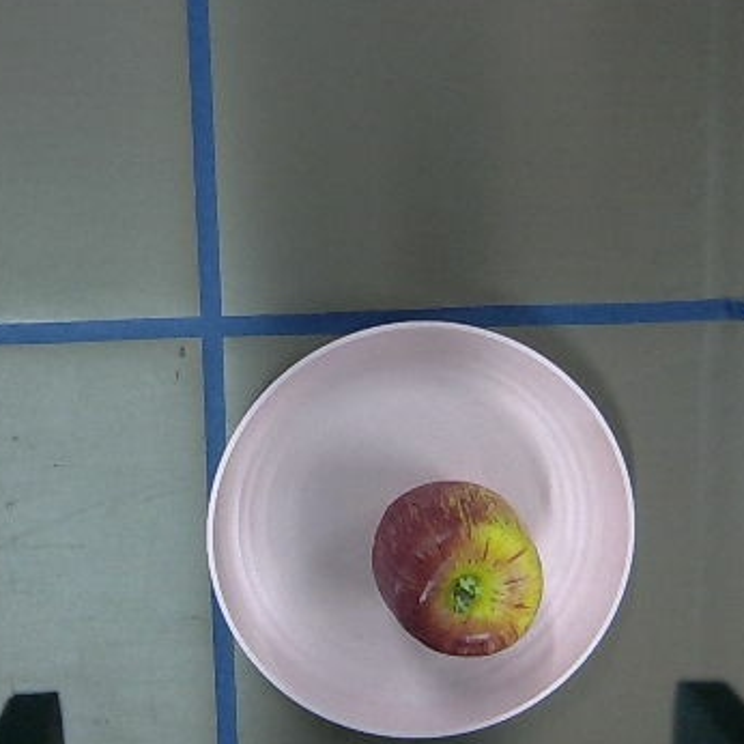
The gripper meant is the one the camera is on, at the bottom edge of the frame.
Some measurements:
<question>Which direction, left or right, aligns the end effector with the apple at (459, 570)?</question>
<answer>right</answer>
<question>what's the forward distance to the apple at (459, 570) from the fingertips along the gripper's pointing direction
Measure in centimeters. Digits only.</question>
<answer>24.8</answer>
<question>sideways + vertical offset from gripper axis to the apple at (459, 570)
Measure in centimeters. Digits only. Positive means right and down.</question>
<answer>[6.0, 5.9]</answer>
